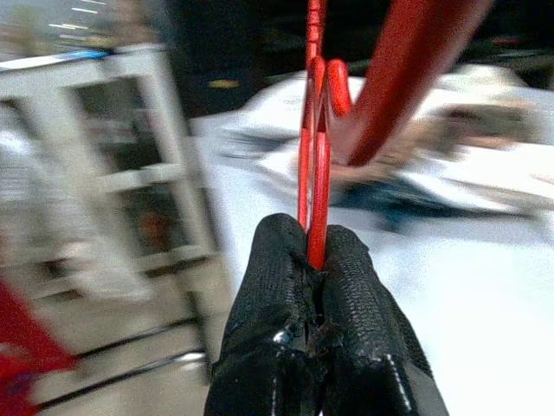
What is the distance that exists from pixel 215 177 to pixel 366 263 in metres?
0.497

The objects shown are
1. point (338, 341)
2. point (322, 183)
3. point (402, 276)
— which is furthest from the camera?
point (402, 276)

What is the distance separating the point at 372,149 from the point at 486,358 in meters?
0.241

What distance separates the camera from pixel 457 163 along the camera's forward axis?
352 millimetres

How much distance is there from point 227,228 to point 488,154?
298mm

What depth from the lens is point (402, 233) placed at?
14.51 inches

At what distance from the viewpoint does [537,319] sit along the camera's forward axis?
26.0cm

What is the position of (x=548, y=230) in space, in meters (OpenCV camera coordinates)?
(0.269, 0.026, 0.346)

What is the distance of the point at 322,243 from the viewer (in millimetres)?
81

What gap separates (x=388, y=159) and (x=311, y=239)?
11.60 inches

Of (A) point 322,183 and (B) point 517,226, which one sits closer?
(A) point 322,183

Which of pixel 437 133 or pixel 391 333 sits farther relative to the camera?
pixel 437 133

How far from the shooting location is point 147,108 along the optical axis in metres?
1.087

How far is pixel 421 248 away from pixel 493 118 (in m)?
0.171

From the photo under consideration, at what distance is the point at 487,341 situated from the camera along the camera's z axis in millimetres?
248

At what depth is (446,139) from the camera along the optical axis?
13.64 inches

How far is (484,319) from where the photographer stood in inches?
10.40

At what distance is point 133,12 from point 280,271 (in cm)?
130.0

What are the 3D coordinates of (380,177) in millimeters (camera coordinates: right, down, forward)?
(103, -27, 350)

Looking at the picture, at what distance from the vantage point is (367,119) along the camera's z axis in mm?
62

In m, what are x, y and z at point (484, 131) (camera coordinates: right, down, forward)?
(0.228, -0.081, 0.383)

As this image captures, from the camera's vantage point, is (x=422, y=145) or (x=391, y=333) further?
(x=422, y=145)

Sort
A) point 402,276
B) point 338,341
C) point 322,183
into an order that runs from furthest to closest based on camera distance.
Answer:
1. point 402,276
2. point 322,183
3. point 338,341
